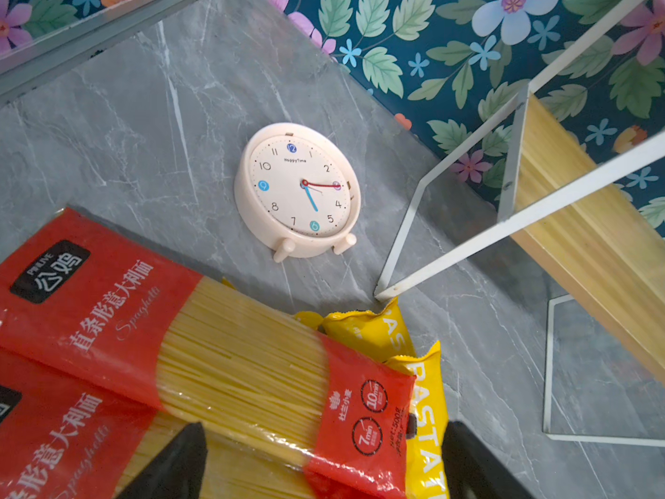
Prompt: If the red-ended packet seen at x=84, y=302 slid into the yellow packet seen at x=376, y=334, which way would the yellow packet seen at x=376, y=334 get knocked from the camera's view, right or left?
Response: right

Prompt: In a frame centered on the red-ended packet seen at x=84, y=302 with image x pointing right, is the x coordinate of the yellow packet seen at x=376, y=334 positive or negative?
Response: positive

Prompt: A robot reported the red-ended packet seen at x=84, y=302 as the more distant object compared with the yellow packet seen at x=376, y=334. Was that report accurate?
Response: no

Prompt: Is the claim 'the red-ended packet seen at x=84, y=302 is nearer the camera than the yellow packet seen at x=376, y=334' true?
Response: yes

